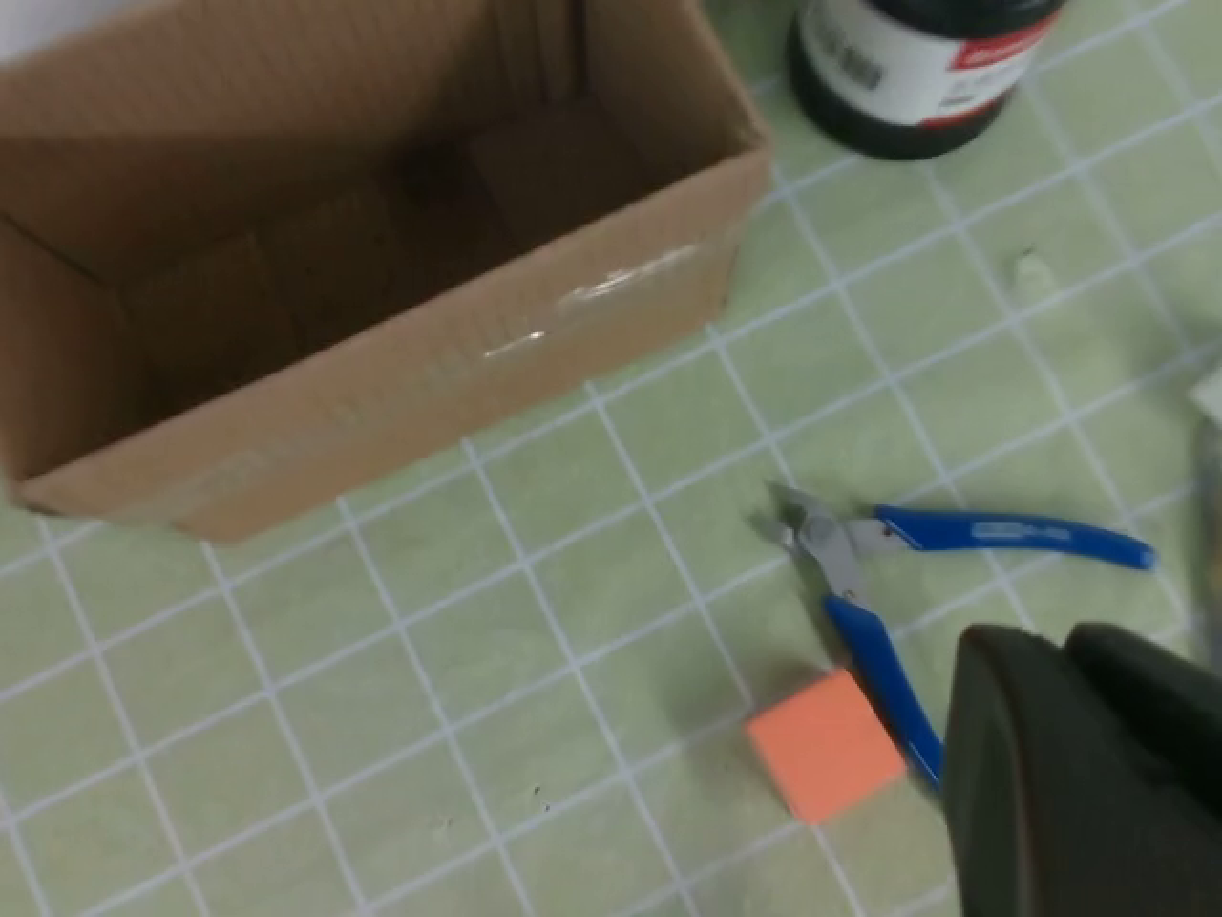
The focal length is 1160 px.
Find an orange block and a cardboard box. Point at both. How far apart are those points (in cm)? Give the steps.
Orange block: pixel (825, 746), depth ≈ 35.7 cm
Cardboard box: pixel (316, 237), depth ≈ 42.2 cm
Gap in the image plane ≈ 24.2 cm
Depth gap = 42.2 − 35.7 = 6.5 cm
Total distance = √(gap in the image plane² + depth gap²) = √(24.2² + 6.5²) = 25.1 cm
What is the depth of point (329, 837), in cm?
39.1
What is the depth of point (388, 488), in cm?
41.1
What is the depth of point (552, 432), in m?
0.413
